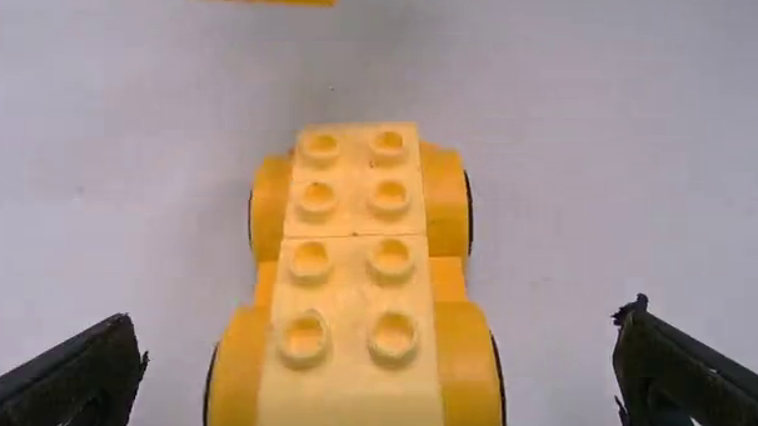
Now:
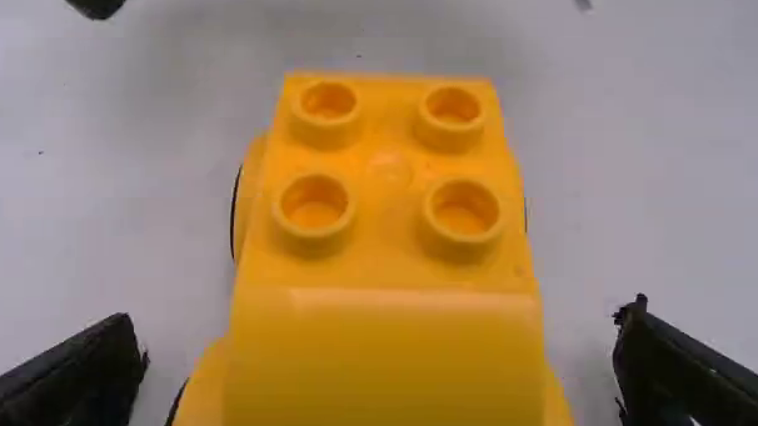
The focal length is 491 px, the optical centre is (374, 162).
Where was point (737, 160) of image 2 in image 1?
[665, 157]
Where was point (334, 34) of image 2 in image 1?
[319, 75]
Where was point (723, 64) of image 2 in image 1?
[660, 73]
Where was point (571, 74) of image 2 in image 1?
[523, 93]
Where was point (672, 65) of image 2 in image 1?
[614, 78]
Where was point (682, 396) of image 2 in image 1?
on the gripper
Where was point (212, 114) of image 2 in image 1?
[219, 153]
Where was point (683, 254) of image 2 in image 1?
[612, 240]
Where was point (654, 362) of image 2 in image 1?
on the gripper
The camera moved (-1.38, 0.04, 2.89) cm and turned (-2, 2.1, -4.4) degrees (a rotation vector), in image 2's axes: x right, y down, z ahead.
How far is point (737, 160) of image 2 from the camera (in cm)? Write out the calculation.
In image 1: (665, 157)
Lens distortion: small
Corrected for the turn = (665, 157) rotated by (2, -2.1, 4.4) degrees = (641, 161)
Parallax in x = 641 - 737 = -96 px
Pixels from centre = 641 - 374 = 267 px
Depth = (focal length * move right - pixels from centre * move ahead) / parallax = (491 * (-1.38) - 267 * 2.89) / (-96) = (-677.58 - 771.63) / (-96) = -1449.21 / (-96) = 15.1 cm
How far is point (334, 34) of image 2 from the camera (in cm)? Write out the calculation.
In image 1: (319, 75)
Lens distortion: small
Corrected for the turn = (319, 75) rotated by (2, -2.1, 4.4) degrees = (308, 52)
Parallax in x = 308 - 334 = -26 px
Pixels from centre = 308 - 374 = -66 px
Depth = (focal length * move right - pixels from centre * move ahead) / parallax = (491 * (-1.38) - (-66) * 2.89) / (-26) = (-677.58 - (-190.74)) / (-26) = -486.84 / (-26) = 18.7 cm
